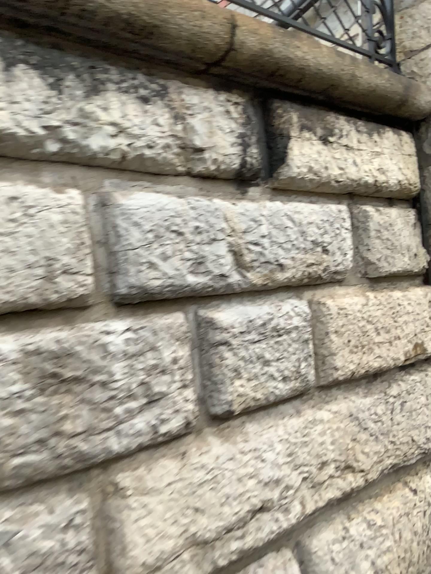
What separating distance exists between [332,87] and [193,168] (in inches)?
34.1

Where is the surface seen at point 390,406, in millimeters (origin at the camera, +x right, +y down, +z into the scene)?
(836, 595, 2258)

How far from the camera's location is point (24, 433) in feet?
4.01

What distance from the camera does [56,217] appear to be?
4.40ft

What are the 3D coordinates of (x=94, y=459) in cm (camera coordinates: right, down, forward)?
(-34, 51, 136)

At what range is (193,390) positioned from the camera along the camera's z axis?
1574 mm

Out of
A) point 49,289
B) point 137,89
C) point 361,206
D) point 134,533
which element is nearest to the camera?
point 49,289

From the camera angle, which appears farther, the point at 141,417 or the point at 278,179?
the point at 278,179

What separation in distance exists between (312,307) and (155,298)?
0.75 meters

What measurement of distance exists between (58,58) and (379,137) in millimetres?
1684

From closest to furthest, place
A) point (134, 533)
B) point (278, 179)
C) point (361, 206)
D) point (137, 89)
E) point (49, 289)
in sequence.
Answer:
point (49, 289), point (134, 533), point (137, 89), point (278, 179), point (361, 206)

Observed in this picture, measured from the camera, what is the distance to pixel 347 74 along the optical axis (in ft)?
6.99

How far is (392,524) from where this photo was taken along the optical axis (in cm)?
218

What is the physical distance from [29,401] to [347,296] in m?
1.46

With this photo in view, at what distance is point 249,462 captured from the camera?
1688 mm

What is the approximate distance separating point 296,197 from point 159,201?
803mm

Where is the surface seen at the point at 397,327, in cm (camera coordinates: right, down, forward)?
(89, 23, 233)

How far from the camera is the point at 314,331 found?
6.67ft

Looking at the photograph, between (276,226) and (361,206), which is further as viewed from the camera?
(361,206)

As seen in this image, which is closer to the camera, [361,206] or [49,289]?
[49,289]

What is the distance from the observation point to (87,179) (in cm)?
149

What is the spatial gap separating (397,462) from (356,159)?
1.46m

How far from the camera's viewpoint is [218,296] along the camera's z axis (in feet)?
5.85
